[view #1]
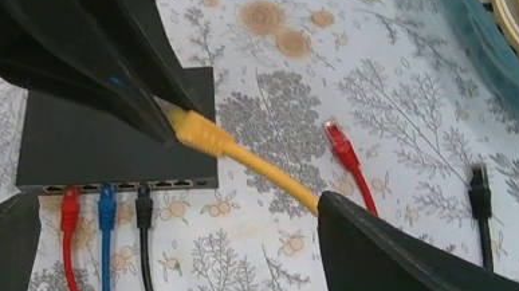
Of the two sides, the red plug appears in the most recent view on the left.
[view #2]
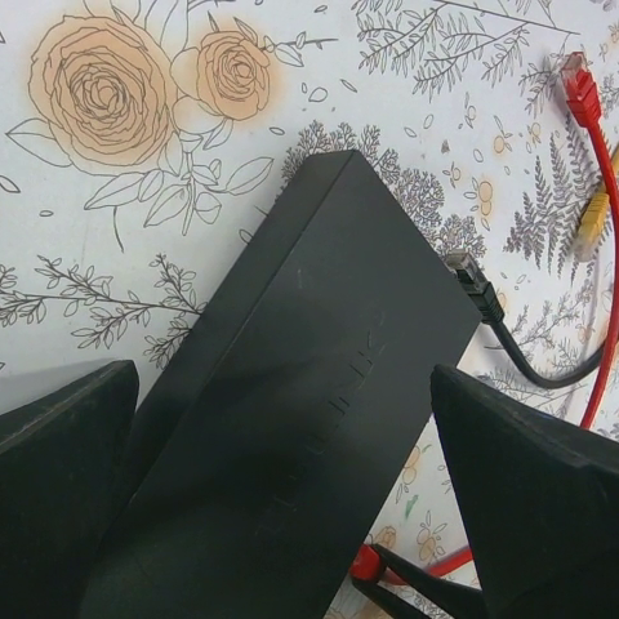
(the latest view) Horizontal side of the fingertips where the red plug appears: right
